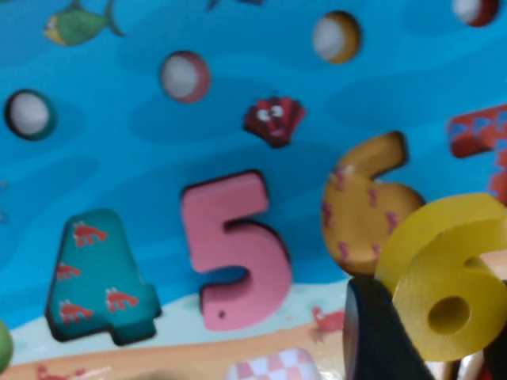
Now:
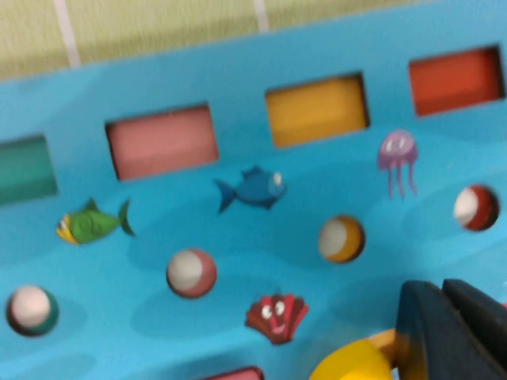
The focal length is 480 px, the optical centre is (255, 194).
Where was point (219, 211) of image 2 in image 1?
[208, 9]
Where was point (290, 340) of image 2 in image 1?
[289, 142]
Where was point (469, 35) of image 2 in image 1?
out of view
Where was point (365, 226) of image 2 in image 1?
[361, 24]
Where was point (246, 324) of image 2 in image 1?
[244, 127]
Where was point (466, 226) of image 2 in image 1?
[468, 23]
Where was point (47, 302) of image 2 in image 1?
[45, 107]
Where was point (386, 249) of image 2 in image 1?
[385, 47]
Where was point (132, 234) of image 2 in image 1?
[121, 34]
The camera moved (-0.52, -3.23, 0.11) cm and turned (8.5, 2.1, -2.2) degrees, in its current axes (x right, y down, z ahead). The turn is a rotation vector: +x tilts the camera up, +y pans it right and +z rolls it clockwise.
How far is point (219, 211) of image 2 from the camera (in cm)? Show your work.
Same point in image 1: (208, 9)
Lens distortion: small
Without the rotation = (208, 9) rotated by (-8.5, -2.1, 2.2) degrees = (198, 84)
Parallax in y = 84 - 211 = -127 px
Pixels from centre = 84 - 194 = -110 px
Depth = (focal length · move down - pixels from centre · move ahead) / parallax = (480 · (-3.23) - (-110) · 0.11) / (-127) = (-1550.4 - (-12.1)) / (-127) = -1538.3 / (-127) = 12.1 cm
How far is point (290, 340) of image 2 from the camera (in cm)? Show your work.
Same point in image 1: (289, 142)
Lens distortion: small
Without the rotation = (289, 142) rotated by (-8.5, -2.1, 2.2) degrees = (272, 214)
Parallax in y = 214 - 340 = -126 px
Pixels from centre = 214 - 194 = 20 px
Depth = (focal length · move down - pixels from centre · move ahead) / parallax = (480 · (-3.23) - 20 · 0.11) / (-126) = (-1550.4 - 2.2) / (-126) = -1552.6 / (-126) = 12.3 cm
